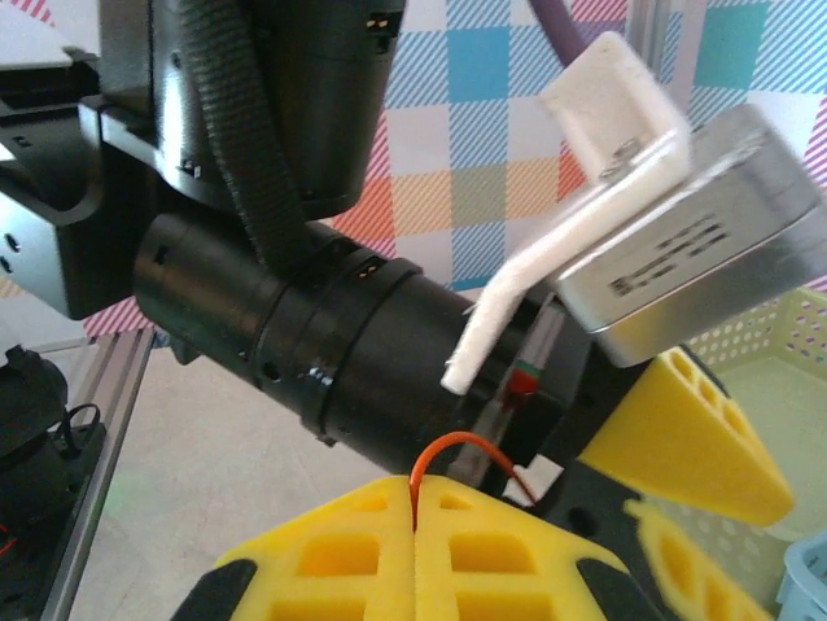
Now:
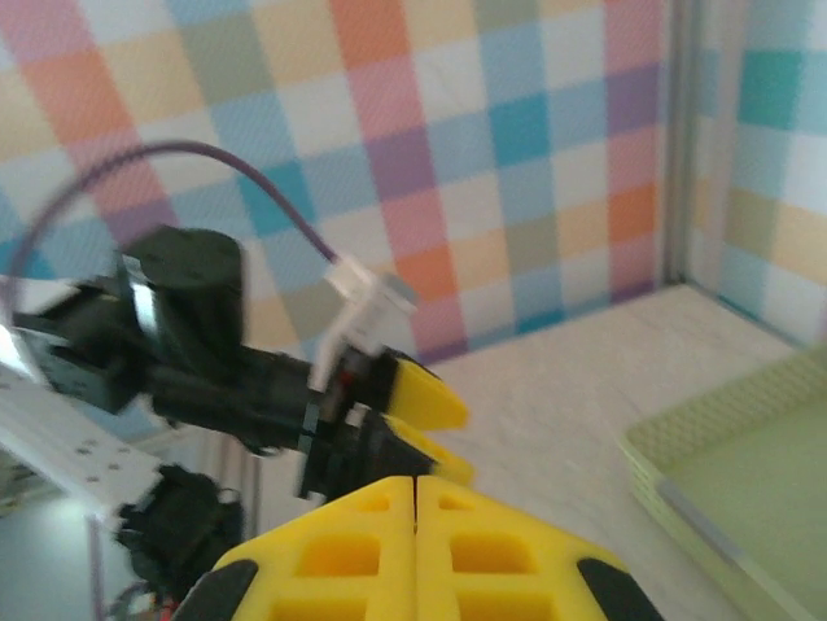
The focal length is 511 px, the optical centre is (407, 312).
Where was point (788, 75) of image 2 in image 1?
[750, 30]
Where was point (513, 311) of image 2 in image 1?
[452, 269]
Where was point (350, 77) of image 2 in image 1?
out of view
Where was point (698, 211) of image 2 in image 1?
hidden
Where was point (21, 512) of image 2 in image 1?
out of view
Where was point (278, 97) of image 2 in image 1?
out of view
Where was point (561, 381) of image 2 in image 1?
hidden
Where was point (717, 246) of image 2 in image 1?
hidden
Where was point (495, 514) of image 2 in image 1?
on the gripper
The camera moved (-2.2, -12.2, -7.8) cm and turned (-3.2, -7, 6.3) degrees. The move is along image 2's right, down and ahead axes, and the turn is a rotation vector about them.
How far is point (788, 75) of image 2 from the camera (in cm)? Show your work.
Match in image 1: (750, 30)
Lens distortion: small
Corrected for the turn = (750, 30) rotated by (3.2, 7, -6.3) degrees = (824, -83)
Shift in y = -83 - 75 = -158 px
Pixels from centre = -83 - 312 = -395 px
Depth = (focal length * move down - pixels from centre * move ahead) / shift = (511 * (-12.2) - (-395) * (-7.8)) / (-158) = (-6234.2 - 3081) / (-158) = -9315.2 / (-158) = 59.0 cm
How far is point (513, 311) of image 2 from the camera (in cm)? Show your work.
Match in image 1: (452, 269)
Lens distortion: small
Corrected for the turn = (452, 269) rotated by (3.2, 7, -6.3) degrees = (510, 231)
Shift in y = 231 - 311 = -80 px
Pixels from centre = 231 - 312 = -81 px
Depth = (focal length * move down - pixels from centre * move ahead) / shift = (511 * (-12.2) - (-81) * (-7.8)) / (-80) = (-6234.2 - 631.8) / (-80) = -6866 / (-80) = 85.8 cm
